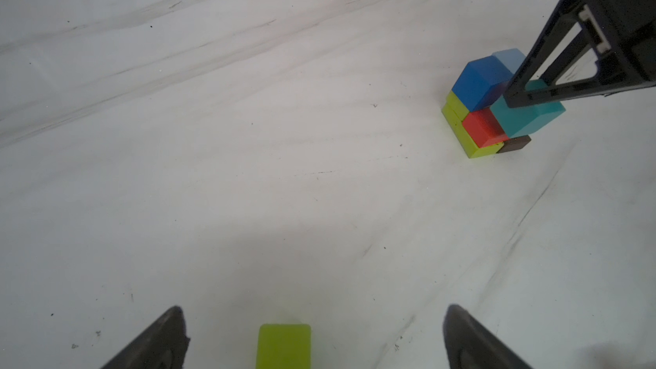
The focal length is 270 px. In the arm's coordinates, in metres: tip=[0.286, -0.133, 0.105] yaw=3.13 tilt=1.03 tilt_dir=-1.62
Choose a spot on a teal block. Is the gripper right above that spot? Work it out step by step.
Teal block: at (522, 121)
Where the gripper would land: (306, 333)
Gap right in the picture ≈ 0.175 m
Gap up in the picture ≈ 0.138 m
Picture right, in the arm's axes = (cos(yaw), sin(yaw)) = (cos(3.13), sin(3.13)) = (-1.000, 0.012)
Picture up, in the arm's axes = (-sin(yaw), cos(yaw)) = (-0.012, -1.000)
Move = gap right × picture right + gap up × picture up = 0.175 × (-1.000, 0.012) + 0.138 × (-0.012, -1.000) = (-0.177, -0.136) m
Target = tip + move = (0.286, -0.133) + (-0.177, -0.136) = (0.109, -0.269) m
Distance to move = √((-0.177)² + (-0.136)²) = 0.223 m
Lined up (within 0.02 m)? 0.223 ≥ 0.02, so no
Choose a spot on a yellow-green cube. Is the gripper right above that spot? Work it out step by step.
Yellow-green cube: at (284, 343)
Where the gripper would land: (306, 333)
Gap right in the picture ≈ -0.012 m
Gap up in the picture ≈ -0.005 m
Picture right, in the arm's axes = (cos(yaw), sin(yaw)) = (cos(3.13), sin(3.13)) = (-1.000, 0.012)
Picture up, in the arm's axes = (-sin(yaw), cos(yaw)) = (-0.012, -1.000)
Move = gap right × picture right + gap up × picture up = -0.012 × (-1.000, 0.012) + (-0.005) × (-0.012, -1.000) = (0.012, 0.005) m
Target = tip + move = (0.286, -0.133) + (0.012, 0.005) = (0.298, -0.128) m
Distance to move = √(0.012² + 0.005²) = 0.013 m
Lined up (within 0.02 m)? 0.013 < 0.02, so yes
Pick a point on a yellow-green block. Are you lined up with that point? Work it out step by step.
Yellow-green block: at (472, 151)
Where the gripper would land: (306, 333)
Gap right in the picture ≈ 0.157 m
Gap up in the picture ≈ 0.139 m
Picture right, in the arm's axes = (cos(yaw), sin(yaw)) = (cos(3.13), sin(3.13)) = (-1.000, 0.012)
Picture up, in the arm's axes = (-sin(yaw), cos(yaw)) = (-0.012, -1.000)
Move = gap right × picture right + gap up × picture up = 0.157 × (-1.000, 0.012) + 0.139 × (-0.012, -1.000) = (-0.159, -0.137) m
Target = tip + move = (0.286, -0.133) + (-0.159, -0.137) = (0.127, -0.270) m
Distance to move = √((-0.159)² + (-0.137)²) = 0.210 m
Lined up (within 0.02 m)? 0.210 ≥ 0.02, so no
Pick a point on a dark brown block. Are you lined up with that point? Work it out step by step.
Dark brown block: at (514, 144)
Where the gripper would land: (306, 333)
Gap right in the picture ≈ 0.198 m
Gap up in the picture ≈ 0.144 m
Picture right, in the arm's axes = (cos(yaw), sin(yaw)) = (cos(3.13), sin(3.13)) = (-1.000, 0.012)
Picture up, in the arm's axes = (-sin(yaw), cos(yaw)) = (-0.012, -1.000)
Move = gap right × picture right + gap up × picture up = 0.198 × (-1.000, 0.012) + 0.144 × (-0.012, -1.000) = (-0.200, -0.142) m
Target = tip + move = (0.286, -0.133) + (-0.200, -0.142) = (0.086, -0.275) m
Distance to move = √((-0.200)² + (-0.142)²) = 0.245 m
Lined up (within 0.02 m)? 0.245 ≥ 0.02, so no
